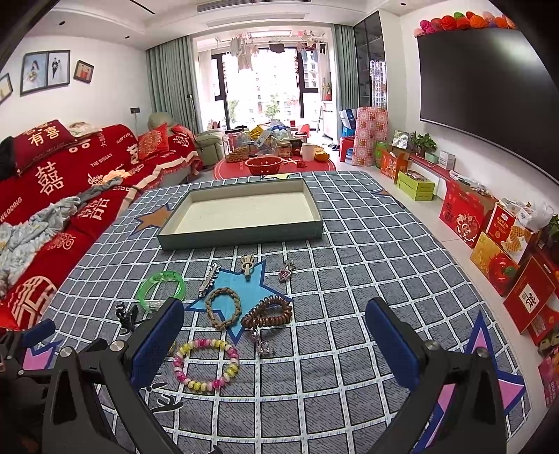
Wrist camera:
Measured from the camera, the spot at pixel x=393, y=115 is 209.9 cm away.
Measured from the camera, the spot at pixel x=180, y=228 is 42.2 cm away.
Measured from the camera, the spot at pixel x=234, y=123 is 435.9 cm away.
Measured from the camera, the spot at pixel x=361, y=173 is 62.2 cm away.
Measured from the camera, the spot at pixel x=320, y=410 is 14.4 cm away.
